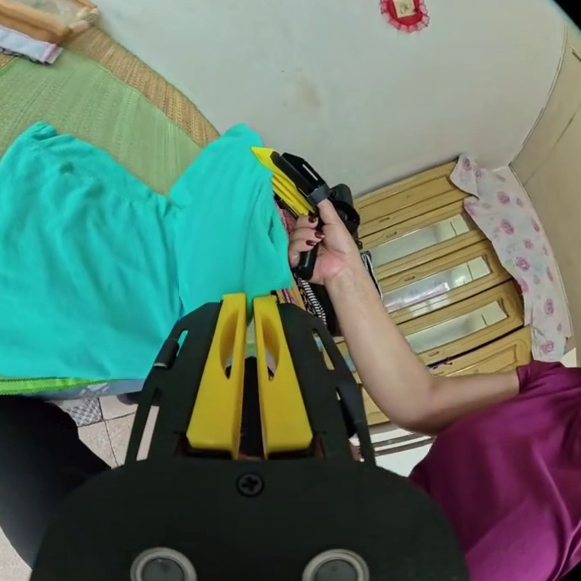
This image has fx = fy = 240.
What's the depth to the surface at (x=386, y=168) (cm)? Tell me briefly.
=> From the lens, the surface at (x=386, y=168) is about 271.8 cm away.
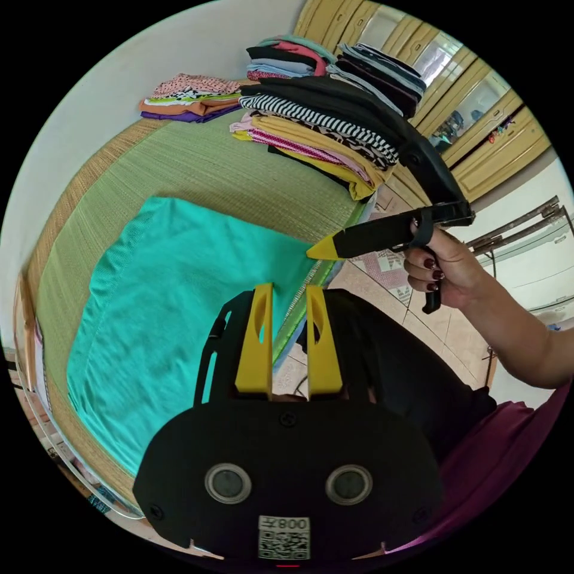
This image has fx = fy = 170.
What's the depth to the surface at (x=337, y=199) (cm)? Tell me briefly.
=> From the lens, the surface at (x=337, y=199) is about 49.4 cm away.
